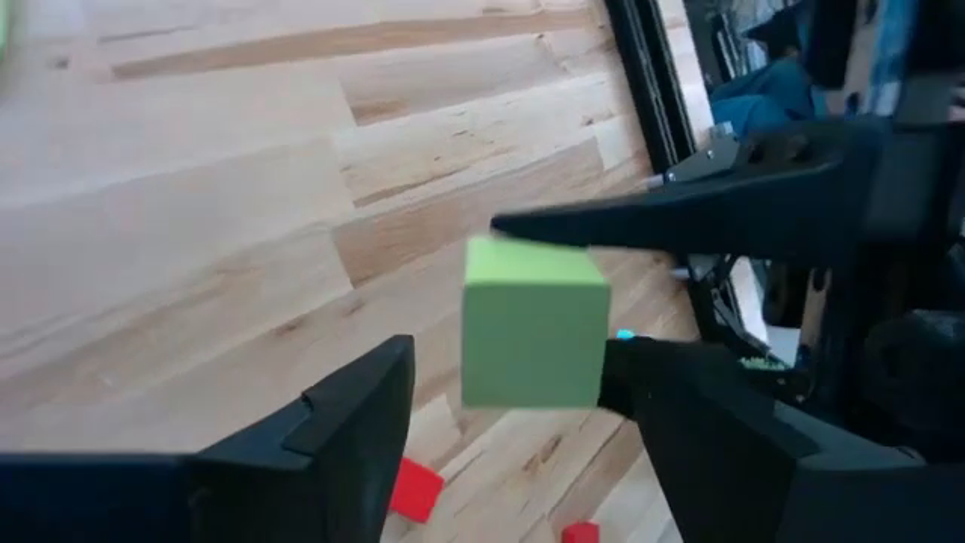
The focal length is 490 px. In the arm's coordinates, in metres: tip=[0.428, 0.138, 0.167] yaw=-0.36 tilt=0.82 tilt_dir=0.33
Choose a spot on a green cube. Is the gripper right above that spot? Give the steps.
Green cube: at (531, 323)
Spot straight below the gripper: (529, 361)
Error right in the picture ≈ -0.002 m
Error up in the picture ≈ 0.008 m
Picture right, in the arm's axes = (cos(yaw), sin(yaw)) = (cos(-0.36), sin(-0.36)) = (0.936, -0.352)
Picture up, in the arm's axes = (-sin(yaw), cos(yaw)) = (0.352, 0.936)
Move = error right × picture right + error up × picture up = -0.002 × (0.936, -0.352) + 0.008 × (0.352, 0.936) = (0.001, 0.008) m
Goal = tip + move = (0.428, 0.138) + (0.001, 0.008) = (0.429, 0.146) m
Distance to move = √(0.001² + 0.008²) = 0.008 m
Lined up (within 0.02 m)? 0.008 < 0.02, so yes
